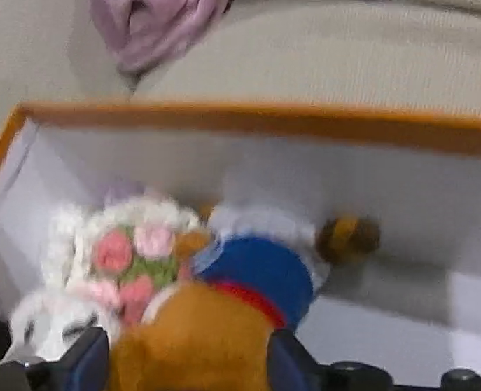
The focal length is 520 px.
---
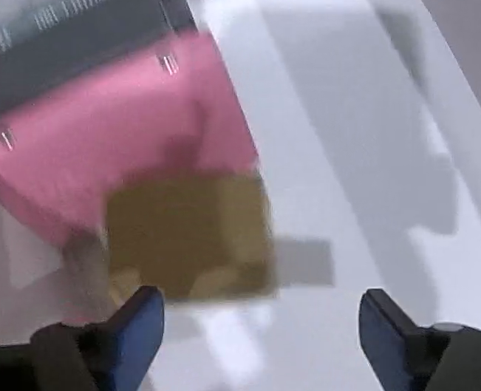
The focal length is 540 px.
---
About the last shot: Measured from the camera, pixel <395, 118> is 24.6 centimeters away.
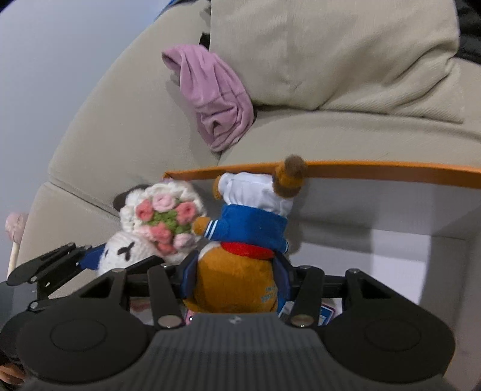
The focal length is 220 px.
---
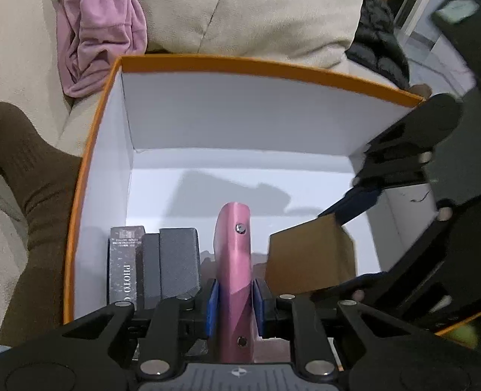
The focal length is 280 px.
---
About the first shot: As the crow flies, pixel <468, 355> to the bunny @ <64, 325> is 16.2 centimeters.
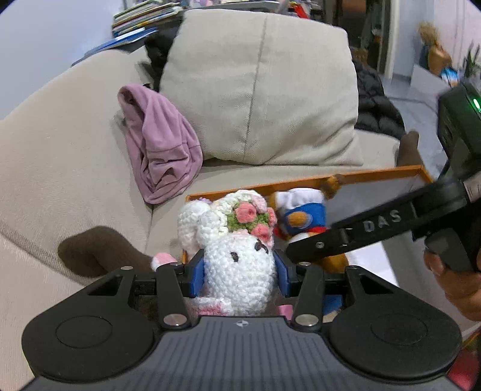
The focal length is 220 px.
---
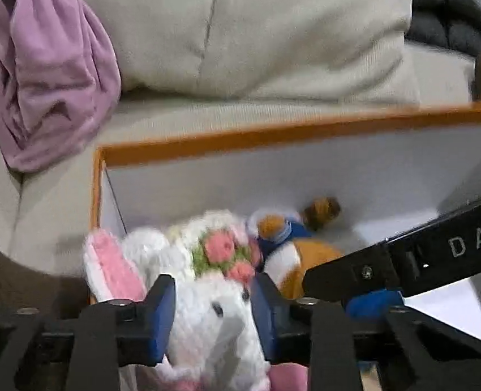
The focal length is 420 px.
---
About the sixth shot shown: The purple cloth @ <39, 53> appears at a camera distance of 29.0 centimeters.
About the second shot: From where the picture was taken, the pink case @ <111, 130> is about 19.3 centimeters away.
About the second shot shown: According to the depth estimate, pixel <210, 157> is 20.4 centimeters from the camera.
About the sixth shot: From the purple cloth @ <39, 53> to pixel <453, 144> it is 30.9 centimeters.
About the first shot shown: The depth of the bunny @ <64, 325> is 19.8 centimeters.
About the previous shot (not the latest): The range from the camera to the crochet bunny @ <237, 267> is 10.9 centimeters.
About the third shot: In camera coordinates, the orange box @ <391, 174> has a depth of 9.4 centimeters.
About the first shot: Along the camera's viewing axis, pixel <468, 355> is 18.8 centimeters out.
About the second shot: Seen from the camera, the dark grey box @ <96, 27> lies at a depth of 19.6 centimeters.
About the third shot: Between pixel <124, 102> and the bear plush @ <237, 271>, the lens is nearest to the bear plush @ <237, 271>.
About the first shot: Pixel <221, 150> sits 17.4 centimeters from the camera.
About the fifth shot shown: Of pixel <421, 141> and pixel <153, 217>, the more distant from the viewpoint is pixel <421, 141>.
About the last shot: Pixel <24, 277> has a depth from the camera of 20.8 centimeters.
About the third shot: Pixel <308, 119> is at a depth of 27.3 centimeters.
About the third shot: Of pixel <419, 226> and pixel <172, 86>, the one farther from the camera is pixel <172, 86>.
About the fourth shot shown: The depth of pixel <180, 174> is 26.6 centimeters.
